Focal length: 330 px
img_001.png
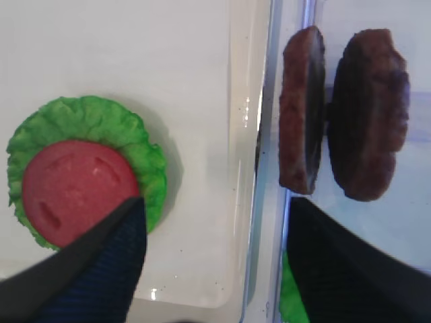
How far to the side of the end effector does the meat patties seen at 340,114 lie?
right 2.9 in
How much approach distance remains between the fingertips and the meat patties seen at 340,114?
3.3 in
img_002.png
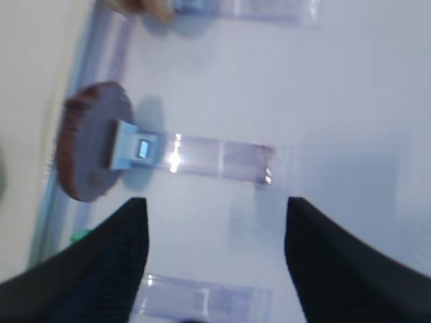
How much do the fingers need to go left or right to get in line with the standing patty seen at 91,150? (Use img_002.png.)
left 3.3 in
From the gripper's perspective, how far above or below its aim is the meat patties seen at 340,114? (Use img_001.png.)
up 0.7 in
